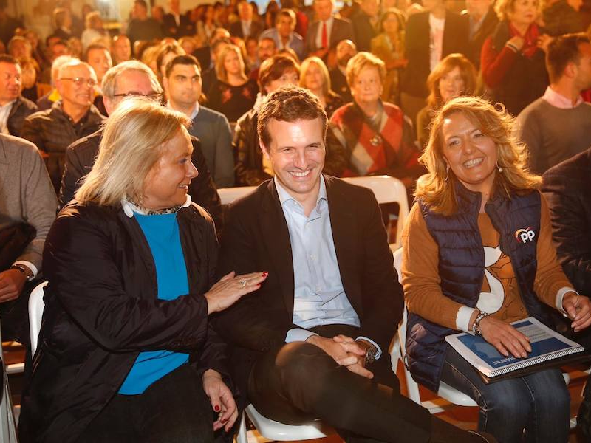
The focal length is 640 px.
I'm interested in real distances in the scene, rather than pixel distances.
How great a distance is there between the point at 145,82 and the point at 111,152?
137cm

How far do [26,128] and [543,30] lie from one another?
418cm

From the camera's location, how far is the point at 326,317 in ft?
7.27

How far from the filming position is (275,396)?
75.9 inches

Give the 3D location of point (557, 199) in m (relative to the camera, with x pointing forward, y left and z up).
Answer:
(2.54, -1.05, 0.09)

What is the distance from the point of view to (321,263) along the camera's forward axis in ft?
7.30

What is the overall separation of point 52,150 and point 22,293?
1.70 meters

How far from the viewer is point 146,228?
205cm

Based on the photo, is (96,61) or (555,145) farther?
(96,61)

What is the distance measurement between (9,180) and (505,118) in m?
2.08

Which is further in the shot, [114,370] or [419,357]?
[419,357]

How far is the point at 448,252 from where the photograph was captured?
2.27m

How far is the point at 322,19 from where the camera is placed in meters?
6.96

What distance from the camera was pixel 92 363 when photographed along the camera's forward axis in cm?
187

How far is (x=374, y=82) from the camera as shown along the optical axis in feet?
15.7

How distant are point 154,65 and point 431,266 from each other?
4.13 m

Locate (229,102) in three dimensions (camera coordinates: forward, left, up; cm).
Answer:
(582, 60, 108)

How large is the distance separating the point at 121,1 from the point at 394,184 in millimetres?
6554

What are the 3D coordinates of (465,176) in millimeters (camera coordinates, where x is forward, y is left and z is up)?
(2371, -635, 167)

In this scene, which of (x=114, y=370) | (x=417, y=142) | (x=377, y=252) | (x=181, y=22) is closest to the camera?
(x=114, y=370)

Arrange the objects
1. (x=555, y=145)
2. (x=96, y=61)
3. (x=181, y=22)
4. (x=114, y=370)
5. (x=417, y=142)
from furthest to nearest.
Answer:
(x=181, y=22) > (x=96, y=61) > (x=417, y=142) > (x=555, y=145) > (x=114, y=370)

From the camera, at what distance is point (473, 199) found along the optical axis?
2349mm

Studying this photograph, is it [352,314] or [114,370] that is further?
[352,314]
